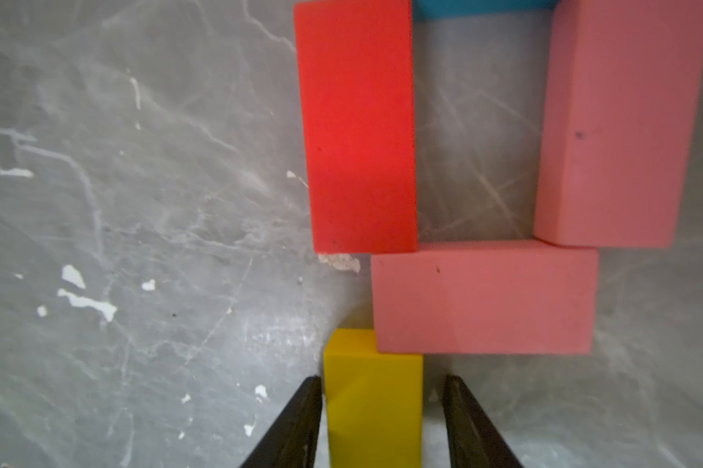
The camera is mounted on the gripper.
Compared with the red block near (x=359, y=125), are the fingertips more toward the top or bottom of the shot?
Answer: bottom
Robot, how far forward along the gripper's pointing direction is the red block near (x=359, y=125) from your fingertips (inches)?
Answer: 0.5 inches
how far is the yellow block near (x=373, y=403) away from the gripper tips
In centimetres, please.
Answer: 1.1 centimetres
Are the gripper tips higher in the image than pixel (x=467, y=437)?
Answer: yes
